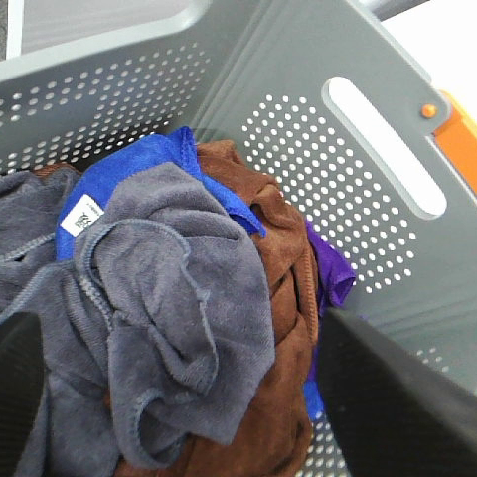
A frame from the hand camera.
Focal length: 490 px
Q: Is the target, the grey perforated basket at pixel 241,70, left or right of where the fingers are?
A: The grey perforated basket at pixel 241,70? right.
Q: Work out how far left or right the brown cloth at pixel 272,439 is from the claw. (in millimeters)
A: Best guess: 55 millimeters right.
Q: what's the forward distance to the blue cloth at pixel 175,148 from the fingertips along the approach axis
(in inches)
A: That'd be 9.8 inches.
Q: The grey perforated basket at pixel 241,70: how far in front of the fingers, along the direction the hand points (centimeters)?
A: 28.4 centimeters along the approach axis.
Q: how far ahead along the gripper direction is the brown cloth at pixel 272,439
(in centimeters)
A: 11.5 centimeters more.
